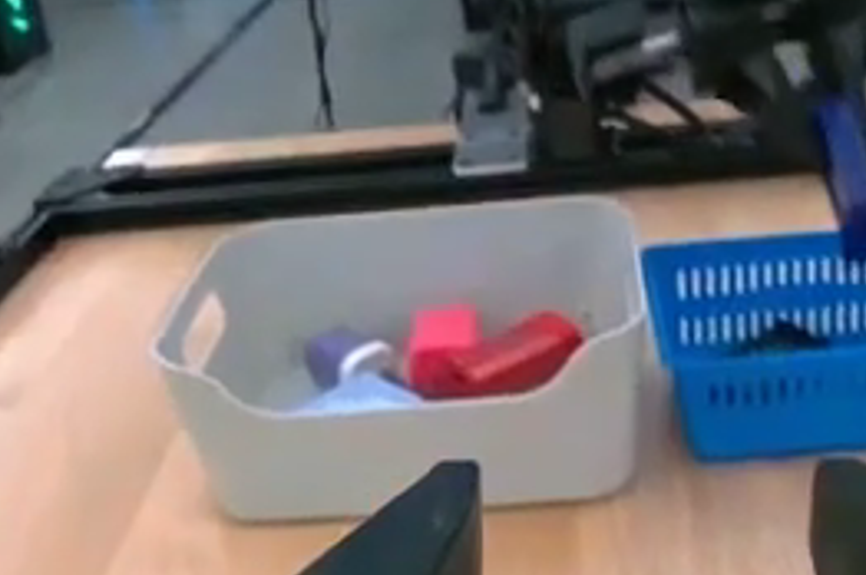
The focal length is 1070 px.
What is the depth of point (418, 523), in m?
0.089
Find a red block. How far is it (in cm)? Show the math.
Position in the image: (510, 365)
Edges: (447, 394), (578, 331)
Size in pixels = √((578 − 447)² + (394 − 331)²) = 145 px
Actual size ≈ 6.3 cm
Depth = focal length × actual size / size in pixels = 1070 × 6.3 / 145 = 46.5 cm
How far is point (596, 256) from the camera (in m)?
0.512
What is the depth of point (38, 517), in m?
0.464
